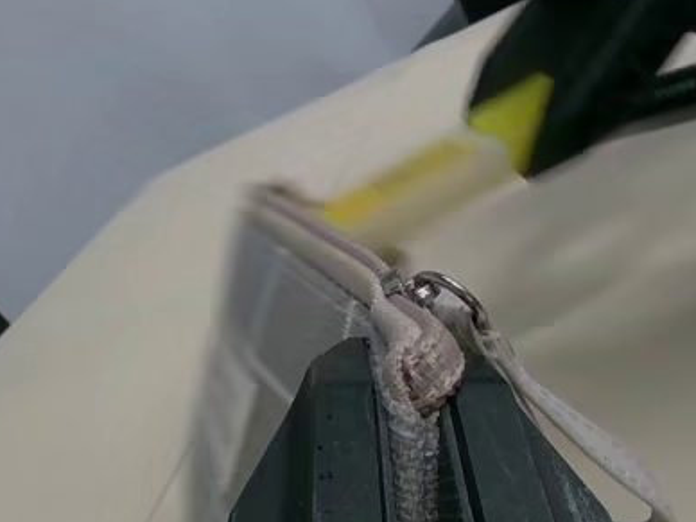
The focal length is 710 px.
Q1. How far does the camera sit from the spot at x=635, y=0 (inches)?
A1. Roughly 7.1 inches.

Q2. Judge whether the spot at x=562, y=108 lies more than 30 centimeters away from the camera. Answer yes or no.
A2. No

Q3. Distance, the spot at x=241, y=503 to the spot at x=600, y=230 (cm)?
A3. Straight line: 26.0 centimeters.

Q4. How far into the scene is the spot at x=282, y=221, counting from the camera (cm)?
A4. I'd say 13.9 centimeters.

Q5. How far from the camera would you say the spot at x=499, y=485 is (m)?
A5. Estimated at 0.064 meters.

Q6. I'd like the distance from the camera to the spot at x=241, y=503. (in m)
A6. I'd say 0.066 meters.

